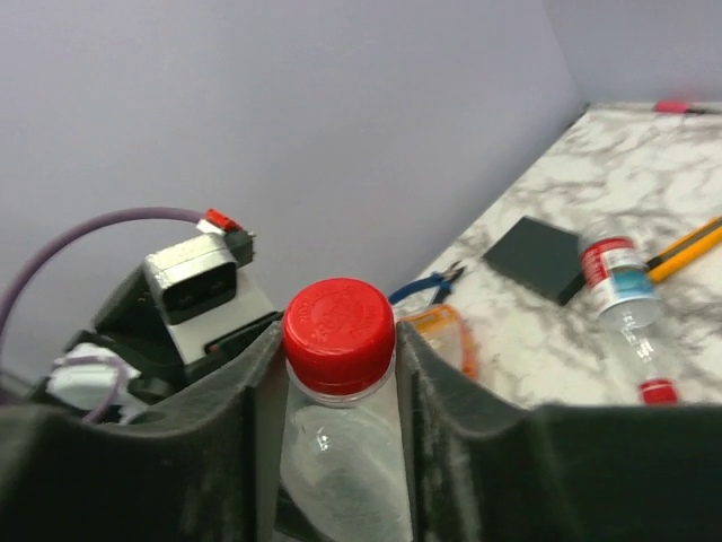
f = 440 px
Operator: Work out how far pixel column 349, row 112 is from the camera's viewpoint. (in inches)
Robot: 27.5
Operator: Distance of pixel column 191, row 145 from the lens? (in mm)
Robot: 621
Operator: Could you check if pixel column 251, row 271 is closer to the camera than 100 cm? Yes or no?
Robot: yes
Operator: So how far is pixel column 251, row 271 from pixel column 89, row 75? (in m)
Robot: 0.341
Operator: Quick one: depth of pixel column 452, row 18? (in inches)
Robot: 28.1
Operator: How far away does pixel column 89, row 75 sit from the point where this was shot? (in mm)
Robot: 546
